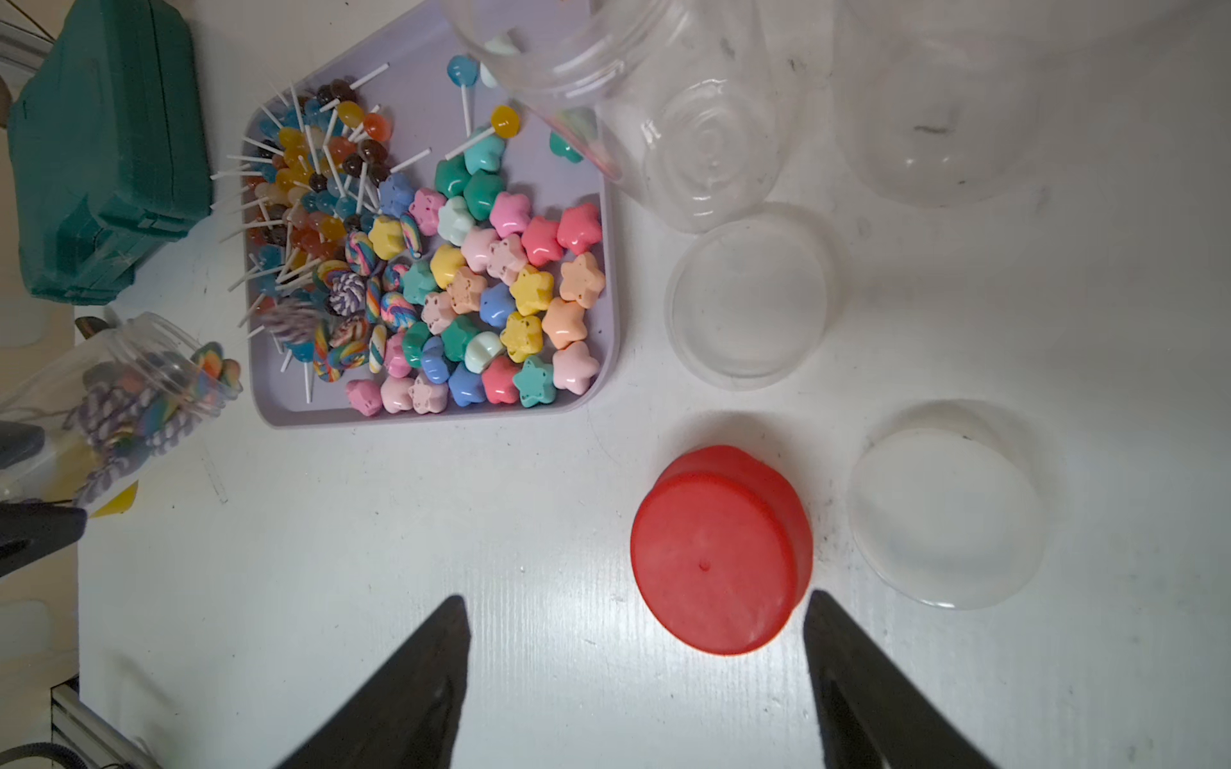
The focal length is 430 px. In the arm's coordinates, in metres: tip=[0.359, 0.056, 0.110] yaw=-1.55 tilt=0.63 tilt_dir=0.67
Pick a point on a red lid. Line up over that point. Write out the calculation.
Red lid: pixel (713, 559)
Where the gripper would land: (705, 527)
Gap right in the picture ≈ 0.004 m
Gap up in the picture ≈ -0.011 m
Picture right, in the arm's axes = (cos(yaw), sin(yaw)) = (cos(-1.55), sin(-1.55)) = (0.021, -1.000)
Picture up, in the arm's axes = (-sin(yaw), cos(yaw)) = (1.000, 0.021)
Move = gap right · picture right + gap up · picture up = 0.004 · (0.021, -1.000) + (-0.011) · (1.000, 0.021) = (-0.011, -0.004) m
Target = tip + move = (0.359, 0.056) + (-0.011, -0.004) = (0.348, 0.052) m
Length of the move = √((-0.011)² + (-0.004)²) = 0.012 m
Lined up before the move (within 0.02 m)? 0.012 < 0.02, so yes
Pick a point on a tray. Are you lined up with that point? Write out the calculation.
Tray: pixel (426, 107)
Where the gripper would land: (705, 527)
Gap right in the picture ≈ -0.177 m
Gap up in the picture ≈ 0.205 m
Picture right, in the arm's axes = (cos(yaw), sin(yaw)) = (cos(-1.55), sin(-1.55)) = (0.021, -1.000)
Picture up, in the arm's axes = (-sin(yaw), cos(yaw)) = (1.000, 0.021)
Move = gap right · picture right + gap up · picture up = -0.177 · (0.021, -1.000) + 0.205 · (1.000, 0.021) = (0.201, 0.181) m
Target = tip + move = (0.359, 0.056) + (0.201, 0.181) = (0.560, 0.237) m
Length of the move = √(0.201² + 0.181²) = 0.270 m
Lined up (within 0.02 m)? 0.270 ≥ 0.02, so no
